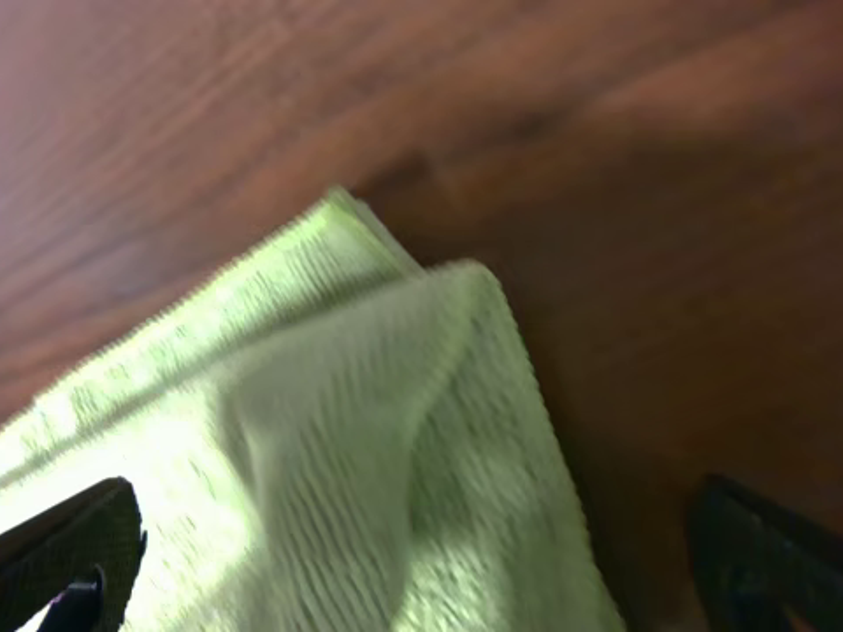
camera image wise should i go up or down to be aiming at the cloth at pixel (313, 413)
up

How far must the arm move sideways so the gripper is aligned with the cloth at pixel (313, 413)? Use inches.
0.6 inches left

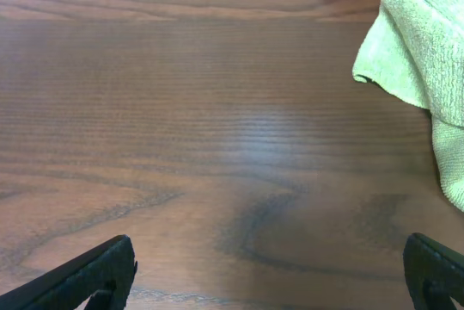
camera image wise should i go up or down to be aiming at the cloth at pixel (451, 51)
up

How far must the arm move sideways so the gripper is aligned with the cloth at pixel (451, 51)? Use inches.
4.7 inches right

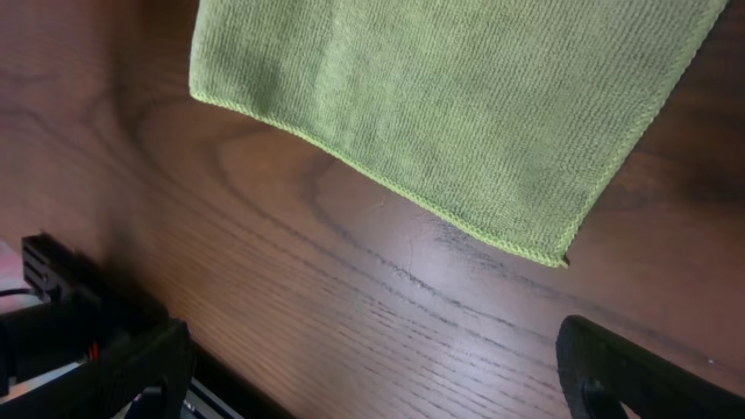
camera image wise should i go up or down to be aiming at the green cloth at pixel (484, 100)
up

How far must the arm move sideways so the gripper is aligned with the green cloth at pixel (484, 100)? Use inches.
1.9 inches right

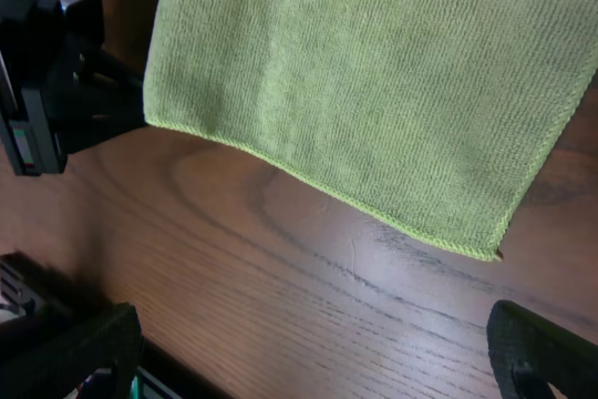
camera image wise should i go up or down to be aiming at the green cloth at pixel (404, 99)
up

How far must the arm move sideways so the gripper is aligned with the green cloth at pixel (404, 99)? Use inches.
1.7 inches right

